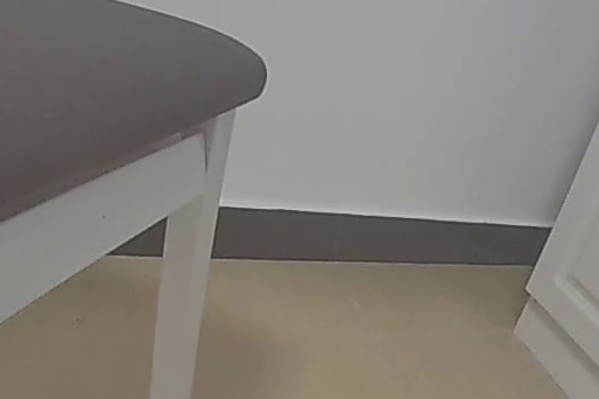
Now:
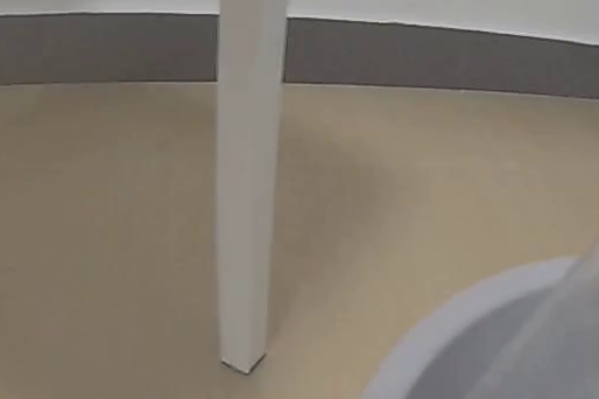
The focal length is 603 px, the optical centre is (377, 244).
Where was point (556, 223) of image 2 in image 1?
[411, 387]
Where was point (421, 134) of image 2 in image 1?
[300, 308]
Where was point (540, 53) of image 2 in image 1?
[404, 229]
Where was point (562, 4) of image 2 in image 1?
[423, 189]
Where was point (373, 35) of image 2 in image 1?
[262, 218]
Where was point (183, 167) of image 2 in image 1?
[101, 341]
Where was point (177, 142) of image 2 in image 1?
[93, 317]
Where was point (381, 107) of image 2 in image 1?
[267, 282]
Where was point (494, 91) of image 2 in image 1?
[365, 262]
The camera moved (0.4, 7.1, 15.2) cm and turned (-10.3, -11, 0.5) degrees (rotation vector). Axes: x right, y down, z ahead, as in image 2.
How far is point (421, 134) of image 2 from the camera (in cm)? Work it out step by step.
Same point in image 1: (300, 308)
Lens distortion: small
With the camera's turn undone = (300, 308) rotated by (10.3, 11, -0.5) degrees = (417, 199)
Disparity in y = 199 - 134 = 65 px
Pixels from centre = 199 - 244 = -45 px
Depth = (focal length × move down - pixels from centre × move ahead) / disparity = (603 × 7.1 - (-45) × 15.2) / 65 = (4281.3 - (-684)) / 65 = 4965.3 / 65 = 76.4 cm
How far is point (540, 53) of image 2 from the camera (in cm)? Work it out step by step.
Same point in image 1: (404, 229)
Lens distortion: too large to triangulate
Depth by eye ≈ 86.0 cm
